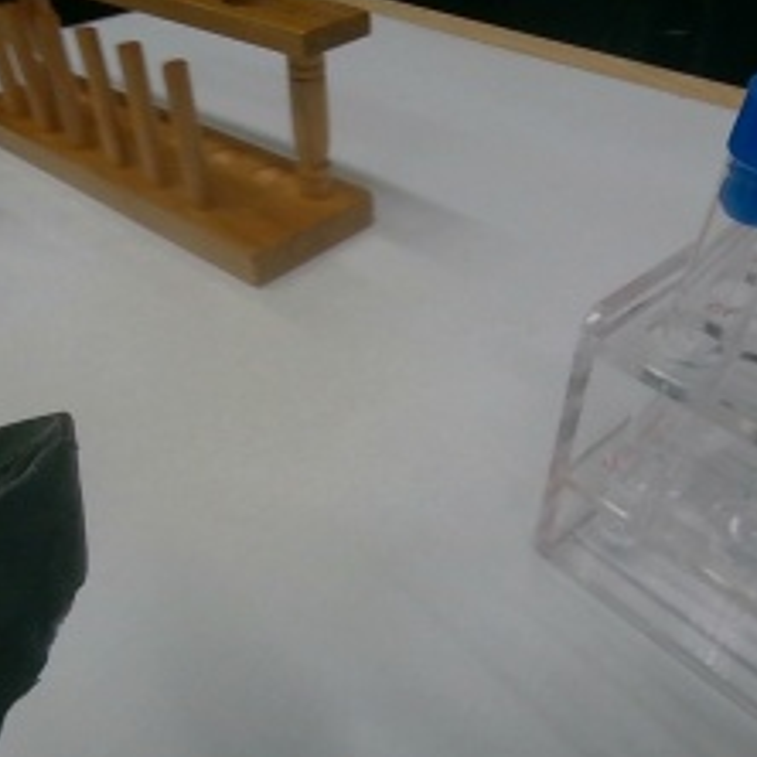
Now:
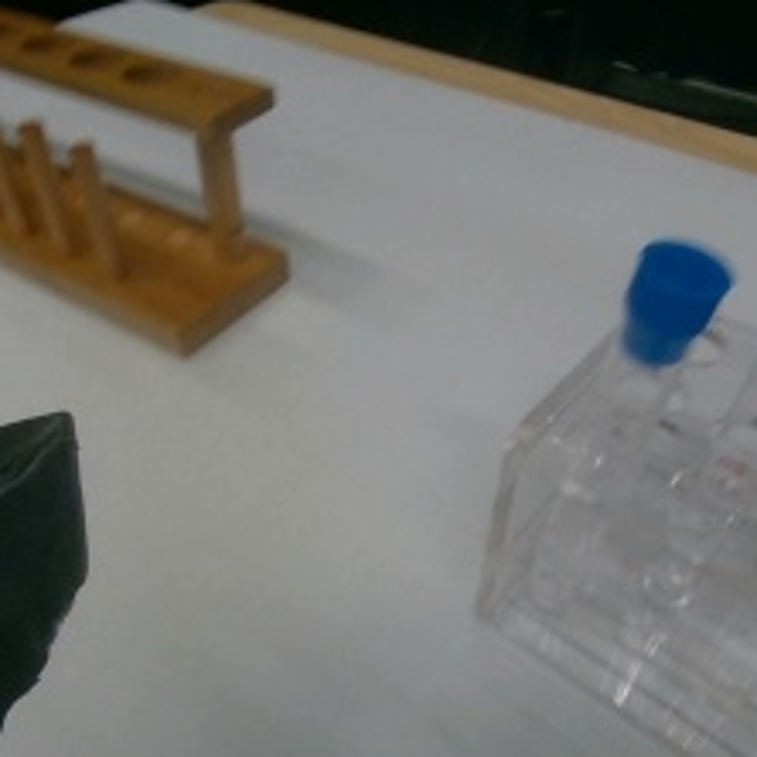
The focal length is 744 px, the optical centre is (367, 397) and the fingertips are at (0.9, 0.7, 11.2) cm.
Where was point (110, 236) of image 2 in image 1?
[199, 168]
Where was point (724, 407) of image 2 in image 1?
out of view
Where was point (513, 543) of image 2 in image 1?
[577, 467]
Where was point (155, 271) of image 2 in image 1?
[238, 201]
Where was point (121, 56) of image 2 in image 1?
out of view
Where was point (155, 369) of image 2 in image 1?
[228, 296]
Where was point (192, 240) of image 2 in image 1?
[279, 178]
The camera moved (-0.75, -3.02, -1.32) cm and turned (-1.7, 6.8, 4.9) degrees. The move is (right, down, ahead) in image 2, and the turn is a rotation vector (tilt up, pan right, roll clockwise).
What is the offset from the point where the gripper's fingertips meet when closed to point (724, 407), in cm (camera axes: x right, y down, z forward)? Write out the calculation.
In image 1: out of view, so can't triangulate
Estimated depth ≈ 17.2 cm
Right of the camera = (x - centre x) · depth / focal length = (724 - 367) · 17.2 / 744 = 8.3 cm
Down from the camera = (y - centre y) · depth / focal length = (407 - 397) · 17.2 / 744 = 0.2 cm
From the fingertips = (right, down, depth) - fingertips = (8.3, 0.2, 17.2) - (0.9, 0.7, 11.2) = (7.4, -0.5, 6.0) cm
Is that point where the fingertips would close? no
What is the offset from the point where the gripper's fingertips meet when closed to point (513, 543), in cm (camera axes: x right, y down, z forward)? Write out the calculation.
In image 1: (577, 467)
Lens distortion: small
Without the rotation = (577, 467) rotated by (1.7, -6.8, -4.9) degrees = (488, 429)
Shift in y = 429 - 543 = -114 px
Pixels from centre = 429 - 397 = 32 px
Depth = (focal length · move down - pixels from centre · move ahead) / shift = (744 · (-3.02) - 32 · (-1.32)) / (-114) = (-2246.88 - (-42.24)) / (-114) = -2204.64 / (-114) = 19.3 cm
Right of the camera = (x - centre x) · depth / focal length = (513 - 367) · 19.3 / 744 = 3.8 cm
Down from the camera = (y - centre y) · depth / focal length = (543 - 397) · 19.3 / 744 = 3.8 cm
From the fingertips = (right, down, depth) - fingertips = (3.8, 3.8, 19.3) - (0.9, 0.7, 11.2) = (2.9, 3.1, 8.1) cm
Is that point where the fingertips would close? no
